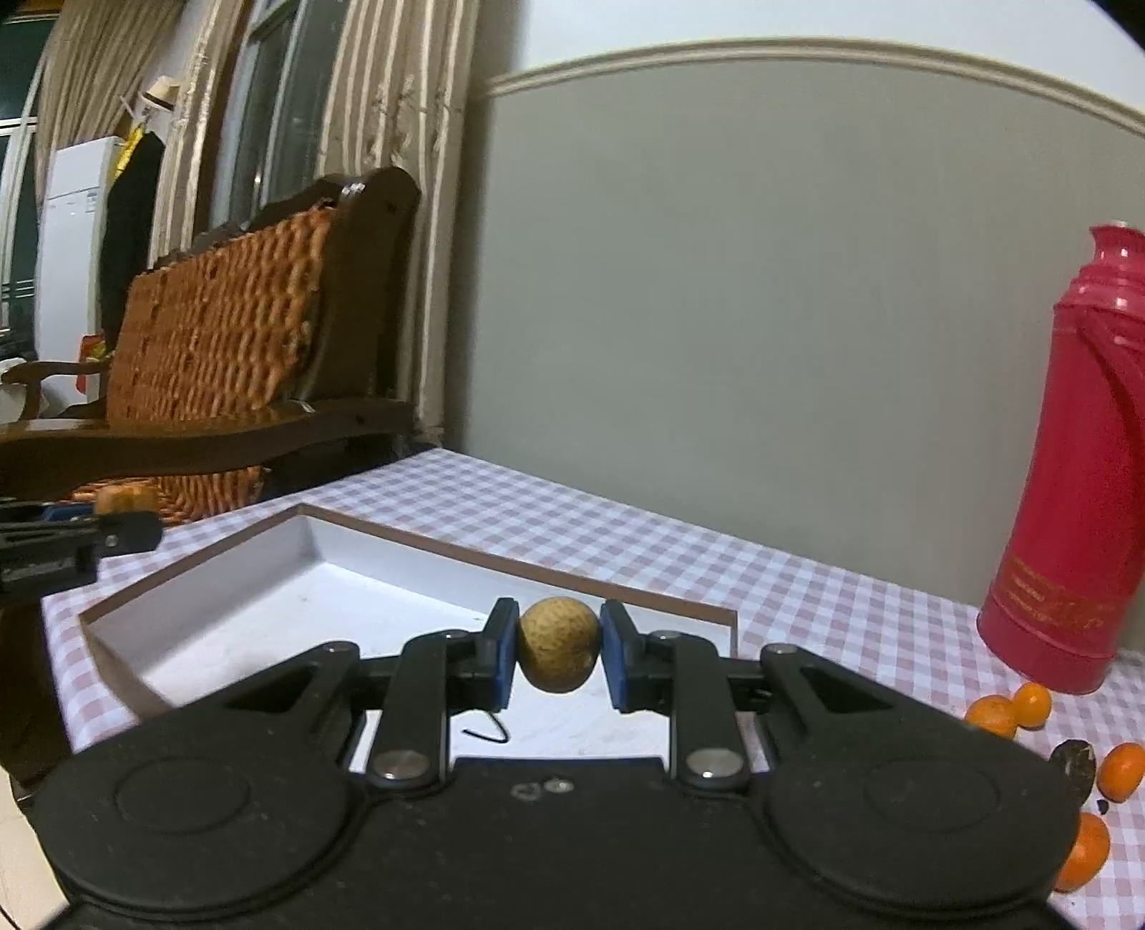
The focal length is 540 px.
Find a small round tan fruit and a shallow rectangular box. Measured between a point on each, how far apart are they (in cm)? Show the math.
Small round tan fruit: pixel (558, 631), depth ≈ 12.4 cm
Shallow rectangular box: pixel (308, 576), depth ≈ 36.7 cm
Difference in the image plane ≈ 19.3 cm
Depth difference = 36.7 - 12.4 = 24.3 cm
Distance = √(difference in the image plane² + depth difference²) = √(19.3² + 24.3²) = 31.0 cm
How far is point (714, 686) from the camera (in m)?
0.08
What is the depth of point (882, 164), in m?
0.39
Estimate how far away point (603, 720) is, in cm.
26.2
